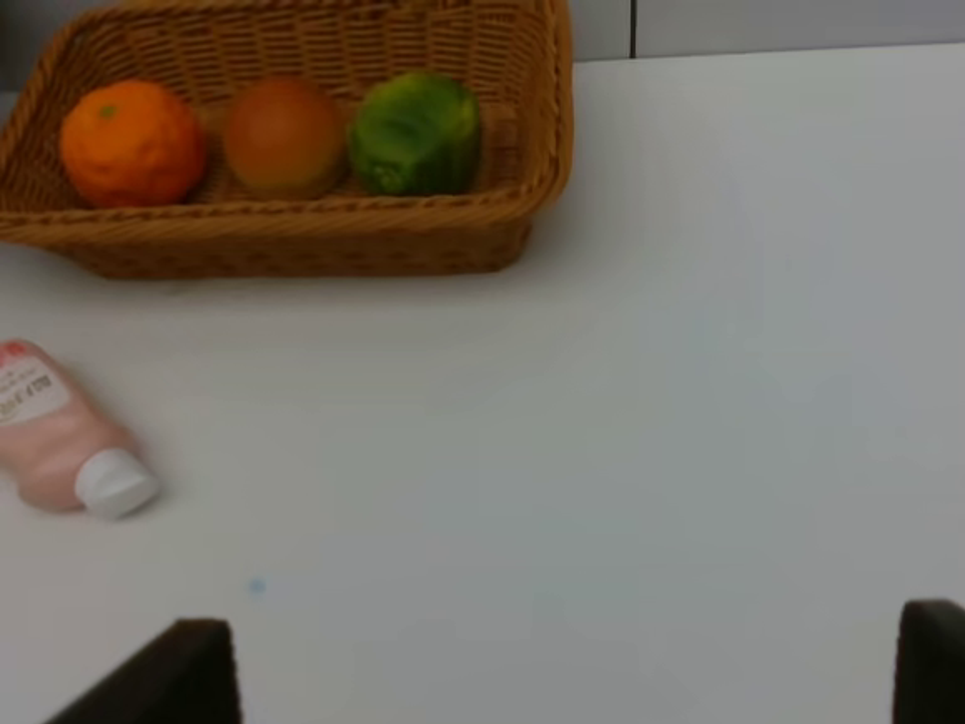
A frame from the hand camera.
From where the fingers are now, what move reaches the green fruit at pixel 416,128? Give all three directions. 5.8 cm to the left; 1.2 cm up; 40.8 cm forward.
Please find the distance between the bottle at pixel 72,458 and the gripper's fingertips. 36.5 cm.
